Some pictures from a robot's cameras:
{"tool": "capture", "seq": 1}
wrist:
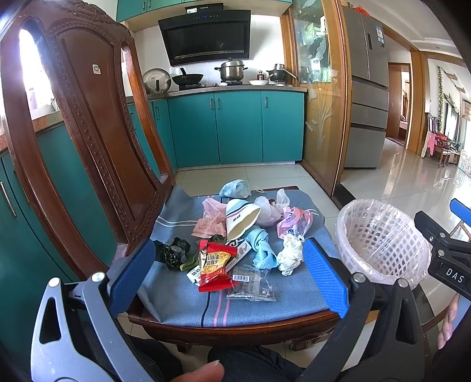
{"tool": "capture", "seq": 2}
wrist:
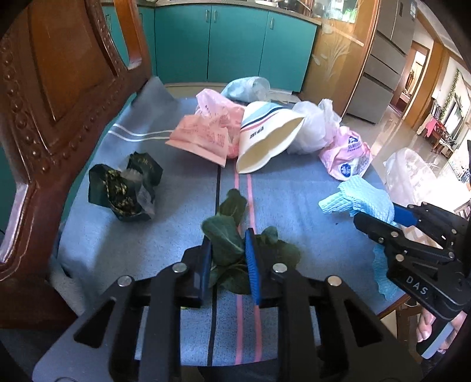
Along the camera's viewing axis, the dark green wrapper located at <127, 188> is 14.0 cm out.
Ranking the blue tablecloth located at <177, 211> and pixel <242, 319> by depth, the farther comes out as the blue tablecloth located at <177, 211>.
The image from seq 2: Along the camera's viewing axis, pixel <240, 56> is 115.1 cm out.
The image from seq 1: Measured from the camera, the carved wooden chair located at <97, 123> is 23.6 cm away.
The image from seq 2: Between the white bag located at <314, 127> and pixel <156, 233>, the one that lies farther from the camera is the white bag located at <314, 127>.
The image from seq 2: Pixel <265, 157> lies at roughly 19.5 cm from the camera.
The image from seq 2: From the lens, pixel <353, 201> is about 13.1 cm away.
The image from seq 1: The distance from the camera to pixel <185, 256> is 33.2 cm.
